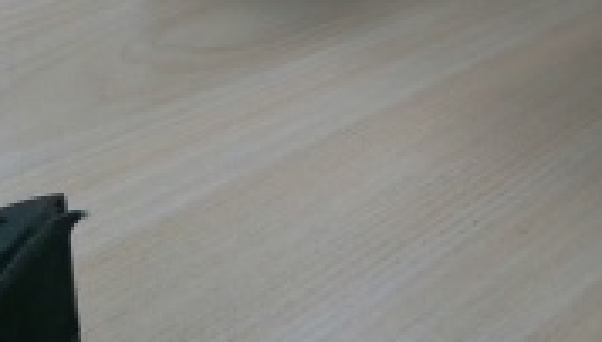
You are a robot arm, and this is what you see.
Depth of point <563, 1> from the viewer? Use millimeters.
Approximately 282 millimeters.
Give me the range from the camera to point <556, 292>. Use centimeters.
Approximately 17.7 centimeters.
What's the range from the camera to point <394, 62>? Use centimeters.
Approximately 24.4 centimeters.
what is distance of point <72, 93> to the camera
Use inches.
Approximately 8.7 inches.
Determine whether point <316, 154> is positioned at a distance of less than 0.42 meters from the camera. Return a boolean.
True
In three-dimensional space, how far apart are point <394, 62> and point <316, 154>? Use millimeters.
Approximately 54 millimeters.
